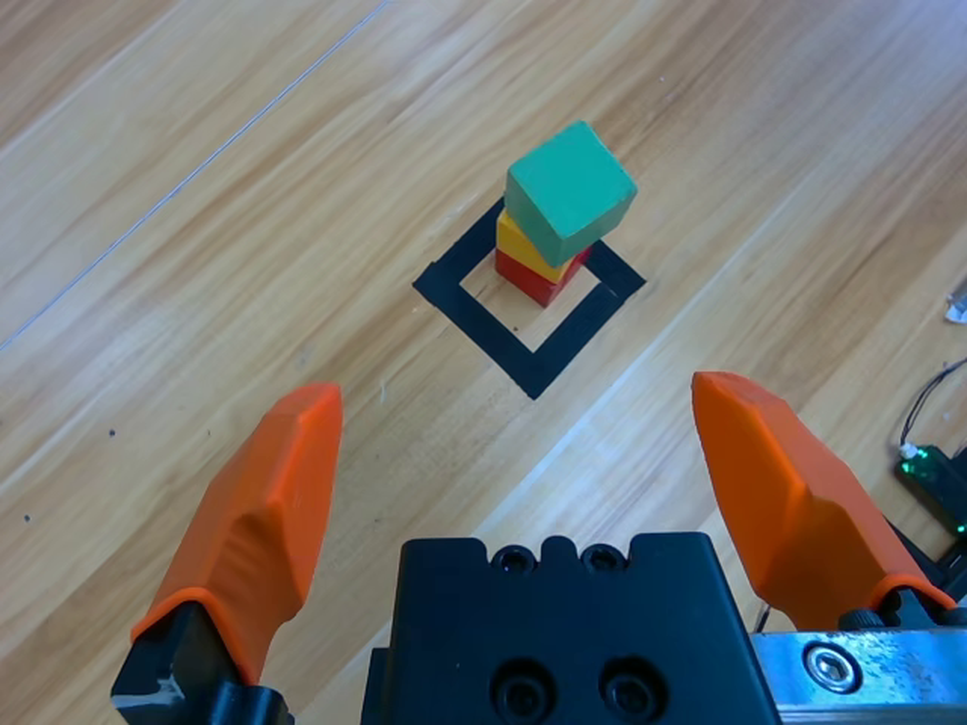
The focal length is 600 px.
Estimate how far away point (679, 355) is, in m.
0.357
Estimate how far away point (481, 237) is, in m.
0.371
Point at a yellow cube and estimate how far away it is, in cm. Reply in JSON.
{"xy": [515, 245], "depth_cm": 30.7}
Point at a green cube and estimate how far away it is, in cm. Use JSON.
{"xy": [568, 195], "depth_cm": 24.9}
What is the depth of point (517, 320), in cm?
36.2
